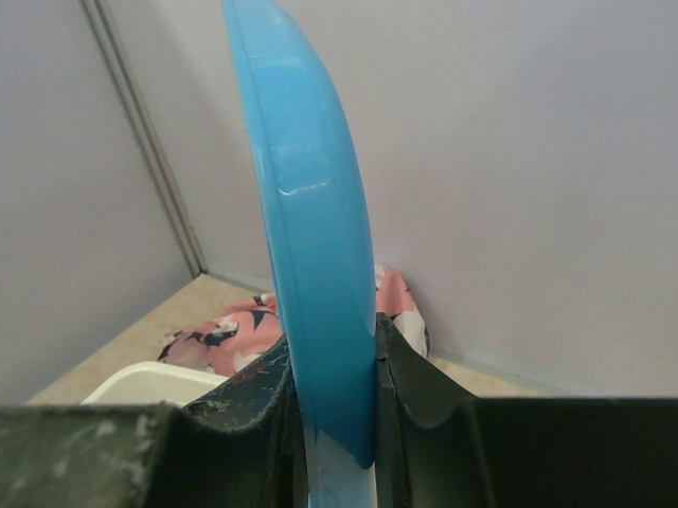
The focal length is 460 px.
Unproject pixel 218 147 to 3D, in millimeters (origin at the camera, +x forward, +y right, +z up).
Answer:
(801, -206, 184)

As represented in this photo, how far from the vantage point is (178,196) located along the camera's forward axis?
3.096 feet

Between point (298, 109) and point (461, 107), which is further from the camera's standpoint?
point (461, 107)

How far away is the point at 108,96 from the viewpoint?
0.813m

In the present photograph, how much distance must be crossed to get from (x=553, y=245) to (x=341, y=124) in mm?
518

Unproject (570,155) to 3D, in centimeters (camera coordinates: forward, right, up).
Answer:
(47.5, 24.7, 10.5)

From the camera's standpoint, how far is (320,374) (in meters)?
0.092

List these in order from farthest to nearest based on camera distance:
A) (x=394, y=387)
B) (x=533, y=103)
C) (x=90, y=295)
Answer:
(x=90, y=295), (x=533, y=103), (x=394, y=387)

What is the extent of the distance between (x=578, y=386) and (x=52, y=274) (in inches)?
33.85

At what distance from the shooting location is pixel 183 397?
0.512 meters

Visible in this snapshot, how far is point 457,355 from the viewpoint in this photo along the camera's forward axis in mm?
727

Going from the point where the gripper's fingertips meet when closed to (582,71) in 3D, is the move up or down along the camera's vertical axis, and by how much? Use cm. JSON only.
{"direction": "up", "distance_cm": 19.8}

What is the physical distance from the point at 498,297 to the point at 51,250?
732 mm

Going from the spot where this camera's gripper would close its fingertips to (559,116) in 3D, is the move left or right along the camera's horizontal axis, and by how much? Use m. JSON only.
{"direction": "right", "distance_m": 0.226}

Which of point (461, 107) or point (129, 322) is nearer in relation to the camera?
point (461, 107)

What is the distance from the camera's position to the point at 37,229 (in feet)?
2.521

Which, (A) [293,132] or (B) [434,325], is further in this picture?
(B) [434,325]

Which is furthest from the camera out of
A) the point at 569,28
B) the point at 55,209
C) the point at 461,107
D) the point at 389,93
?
the point at 55,209

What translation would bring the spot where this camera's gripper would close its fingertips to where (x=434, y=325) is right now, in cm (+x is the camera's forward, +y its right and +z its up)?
(57.4, 15.0, -9.3)

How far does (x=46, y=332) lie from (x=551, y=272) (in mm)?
824

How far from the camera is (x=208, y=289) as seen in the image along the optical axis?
95.9 centimetres

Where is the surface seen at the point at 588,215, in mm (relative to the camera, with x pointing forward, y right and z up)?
(497, 279, 43)

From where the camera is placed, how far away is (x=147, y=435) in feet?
0.107

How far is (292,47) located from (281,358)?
0.065 metres

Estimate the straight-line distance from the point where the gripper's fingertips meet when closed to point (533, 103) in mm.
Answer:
420

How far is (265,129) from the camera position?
0.282 ft

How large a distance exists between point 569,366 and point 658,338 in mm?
125
